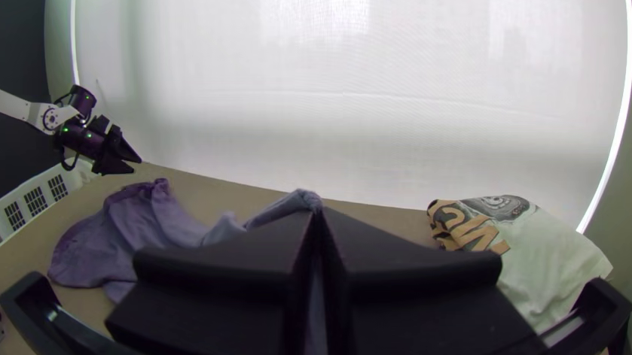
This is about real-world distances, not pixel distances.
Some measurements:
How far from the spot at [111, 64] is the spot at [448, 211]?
39.4in
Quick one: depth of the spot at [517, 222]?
11.6in
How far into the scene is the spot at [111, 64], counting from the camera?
23.5in
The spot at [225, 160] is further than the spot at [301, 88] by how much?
5.4in
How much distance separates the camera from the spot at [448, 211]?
13.6in
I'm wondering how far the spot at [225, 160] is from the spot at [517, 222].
25.2in
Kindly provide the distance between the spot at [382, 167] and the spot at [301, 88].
9.3in
